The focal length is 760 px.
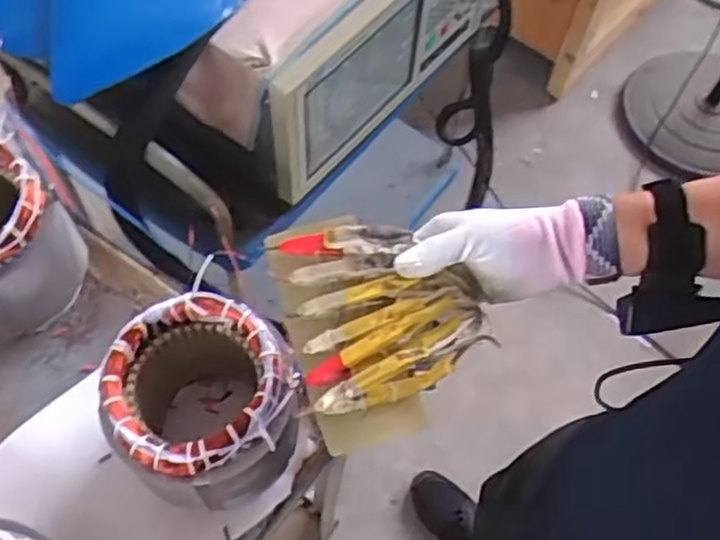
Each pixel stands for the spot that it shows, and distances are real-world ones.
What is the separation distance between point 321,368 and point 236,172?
1.749 feet

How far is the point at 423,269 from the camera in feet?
1.76

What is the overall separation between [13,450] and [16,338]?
11.7 centimetres

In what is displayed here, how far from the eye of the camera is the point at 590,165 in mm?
2055

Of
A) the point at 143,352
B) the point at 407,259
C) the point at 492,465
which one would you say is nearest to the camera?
the point at 407,259

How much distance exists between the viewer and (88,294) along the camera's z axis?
0.81m

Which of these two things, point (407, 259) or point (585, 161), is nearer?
point (407, 259)

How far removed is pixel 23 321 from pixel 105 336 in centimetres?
8.1

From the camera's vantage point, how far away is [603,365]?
161.1cm

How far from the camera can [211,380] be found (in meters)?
0.75

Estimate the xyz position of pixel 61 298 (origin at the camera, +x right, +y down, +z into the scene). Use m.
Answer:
(-0.306, 0.029, 0.762)

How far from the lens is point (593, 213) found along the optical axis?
0.56 metres

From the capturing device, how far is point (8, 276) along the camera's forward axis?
26.68 inches

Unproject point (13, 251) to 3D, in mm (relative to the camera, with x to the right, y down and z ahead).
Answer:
(-309, -17, 659)

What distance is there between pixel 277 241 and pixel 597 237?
0.774 ft

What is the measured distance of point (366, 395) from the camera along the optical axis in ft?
1.73

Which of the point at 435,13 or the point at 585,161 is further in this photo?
the point at 585,161

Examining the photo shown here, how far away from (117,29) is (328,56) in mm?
317

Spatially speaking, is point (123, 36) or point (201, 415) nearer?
point (201, 415)

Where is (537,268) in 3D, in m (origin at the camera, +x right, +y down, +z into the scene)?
(0.131, -0.001, 0.565)

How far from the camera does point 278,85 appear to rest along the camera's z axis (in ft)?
2.83

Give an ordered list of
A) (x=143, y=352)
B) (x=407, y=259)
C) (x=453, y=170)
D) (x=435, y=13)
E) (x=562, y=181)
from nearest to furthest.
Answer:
(x=407, y=259) < (x=143, y=352) < (x=435, y=13) < (x=453, y=170) < (x=562, y=181)

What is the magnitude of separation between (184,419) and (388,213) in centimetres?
116.4
